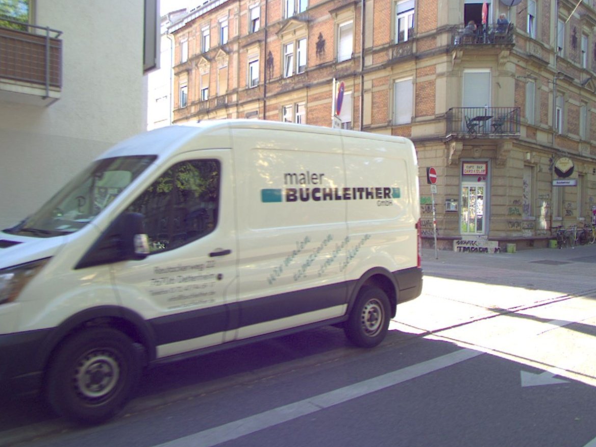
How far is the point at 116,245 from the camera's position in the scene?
3737mm

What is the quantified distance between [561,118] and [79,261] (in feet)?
91.1

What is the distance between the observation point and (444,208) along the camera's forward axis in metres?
22.0

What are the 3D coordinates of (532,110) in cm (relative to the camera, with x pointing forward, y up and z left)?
(2355, 495, -1062)

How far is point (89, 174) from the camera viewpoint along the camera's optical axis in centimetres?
453

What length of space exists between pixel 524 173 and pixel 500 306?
1583cm

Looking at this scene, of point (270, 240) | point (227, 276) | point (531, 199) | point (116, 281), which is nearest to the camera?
point (116, 281)

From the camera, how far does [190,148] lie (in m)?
4.25

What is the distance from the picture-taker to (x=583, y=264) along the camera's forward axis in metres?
16.6

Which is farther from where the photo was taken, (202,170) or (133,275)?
(202,170)

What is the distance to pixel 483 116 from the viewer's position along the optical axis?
21486 millimetres

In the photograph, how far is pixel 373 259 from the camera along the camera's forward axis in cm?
592

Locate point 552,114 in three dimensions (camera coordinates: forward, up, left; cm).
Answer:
(2450, 494, -1194)

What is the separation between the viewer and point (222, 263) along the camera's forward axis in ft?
14.8

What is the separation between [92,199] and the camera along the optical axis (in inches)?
155

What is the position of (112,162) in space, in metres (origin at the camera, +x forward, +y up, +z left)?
(4.52, 0.54, 1.70)

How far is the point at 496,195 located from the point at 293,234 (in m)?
18.8

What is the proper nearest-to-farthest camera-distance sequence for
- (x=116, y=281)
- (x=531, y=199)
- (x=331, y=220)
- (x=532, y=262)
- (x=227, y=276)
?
(x=116, y=281), (x=227, y=276), (x=331, y=220), (x=532, y=262), (x=531, y=199)

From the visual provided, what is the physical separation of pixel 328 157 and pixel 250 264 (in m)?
1.51

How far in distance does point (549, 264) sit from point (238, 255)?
563 inches

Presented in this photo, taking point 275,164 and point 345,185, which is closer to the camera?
point 275,164

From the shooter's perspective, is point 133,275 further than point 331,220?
No

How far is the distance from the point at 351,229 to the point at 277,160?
124 centimetres
